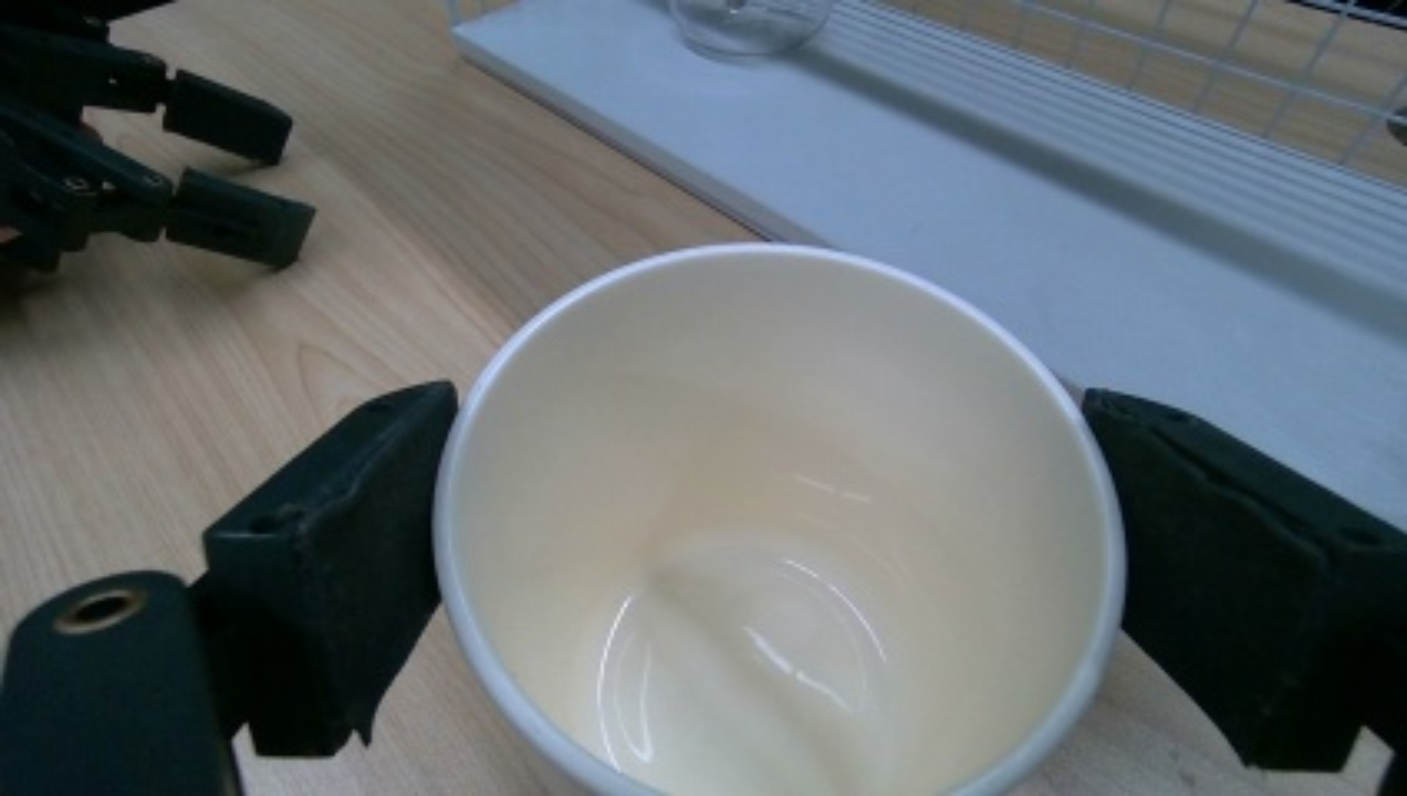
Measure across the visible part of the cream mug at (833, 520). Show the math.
Physical span ≈ 7.7 cm
Opposite edges: (436, 520), (1116, 520)
Span in pixels = 1116 - 436 = 680 px
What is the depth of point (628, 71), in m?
0.31
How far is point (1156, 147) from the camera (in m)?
0.25
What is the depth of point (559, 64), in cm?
31.4
